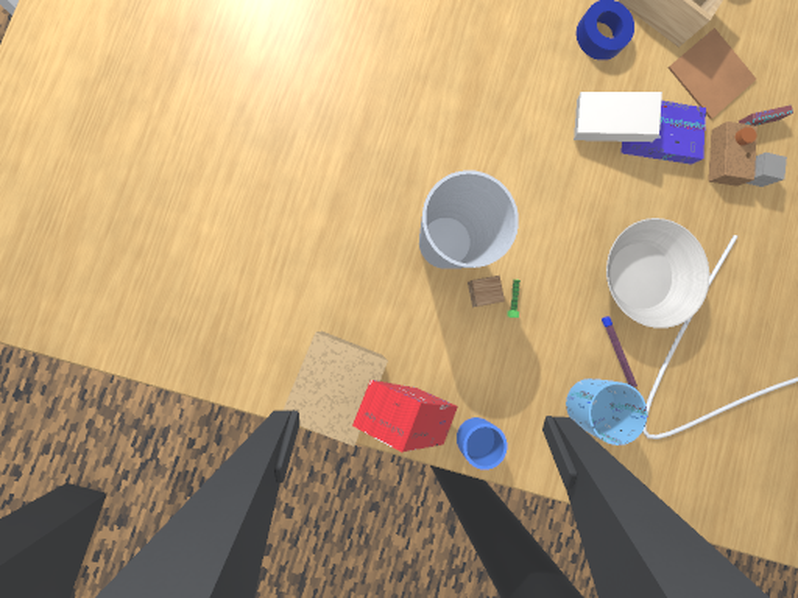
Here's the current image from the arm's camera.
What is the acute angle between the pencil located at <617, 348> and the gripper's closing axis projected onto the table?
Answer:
approx. 67°
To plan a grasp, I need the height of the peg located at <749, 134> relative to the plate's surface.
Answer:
approx. 0.8 cm
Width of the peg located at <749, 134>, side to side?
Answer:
approx. 1.9 cm
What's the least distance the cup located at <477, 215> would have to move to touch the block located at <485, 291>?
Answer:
approx. 1.8 cm
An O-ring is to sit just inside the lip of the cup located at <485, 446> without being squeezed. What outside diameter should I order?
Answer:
approx. 3.9 cm
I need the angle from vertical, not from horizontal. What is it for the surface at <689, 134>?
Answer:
approx. 90°
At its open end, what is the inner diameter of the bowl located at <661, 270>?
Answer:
approx. 11.6 cm
